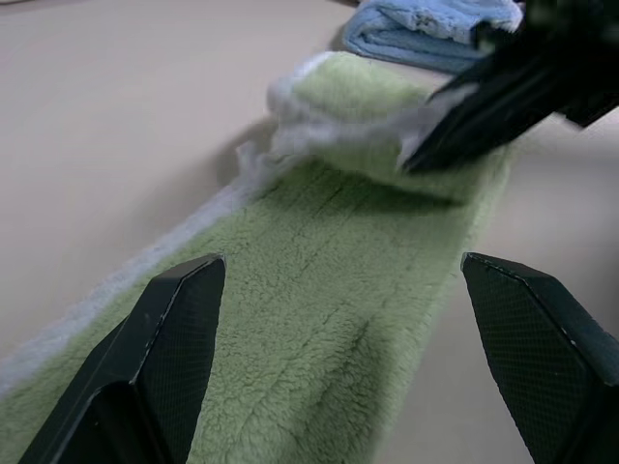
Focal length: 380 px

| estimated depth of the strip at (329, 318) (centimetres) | 13.4 |
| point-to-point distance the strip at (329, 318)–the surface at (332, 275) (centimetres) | 2.0 |
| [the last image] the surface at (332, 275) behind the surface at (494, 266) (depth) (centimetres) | 6.3 |
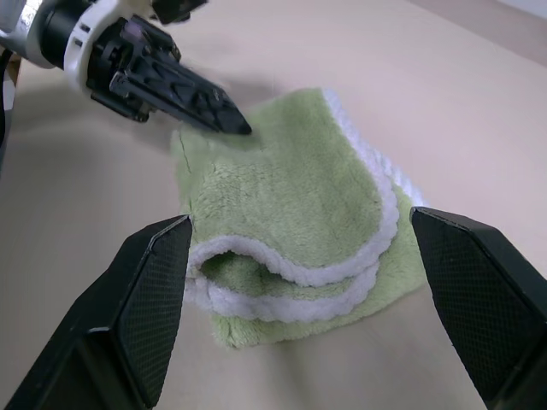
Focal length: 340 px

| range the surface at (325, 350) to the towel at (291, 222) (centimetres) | 6.5 |
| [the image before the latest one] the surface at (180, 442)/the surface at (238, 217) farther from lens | surface at (238, 217) |
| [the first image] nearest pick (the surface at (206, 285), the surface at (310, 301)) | surface at (206, 285) |
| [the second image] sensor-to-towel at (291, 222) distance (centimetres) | 18.0 |
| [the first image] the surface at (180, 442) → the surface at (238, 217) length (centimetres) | 11.1 |
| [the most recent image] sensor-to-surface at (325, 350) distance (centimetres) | 14.6 |
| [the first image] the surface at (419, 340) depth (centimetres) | 13.1 |
